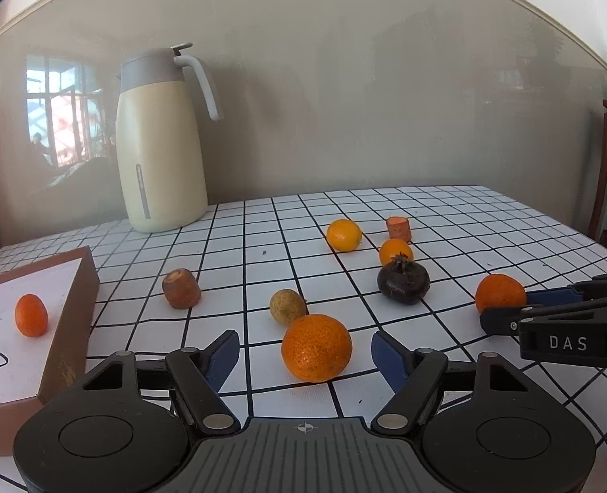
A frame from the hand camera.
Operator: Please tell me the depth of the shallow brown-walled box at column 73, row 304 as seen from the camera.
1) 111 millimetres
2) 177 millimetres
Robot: 2
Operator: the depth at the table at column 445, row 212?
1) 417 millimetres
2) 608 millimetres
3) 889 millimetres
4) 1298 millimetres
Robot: 1
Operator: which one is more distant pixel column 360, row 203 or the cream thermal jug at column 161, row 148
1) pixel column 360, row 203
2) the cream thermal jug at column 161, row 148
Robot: 1
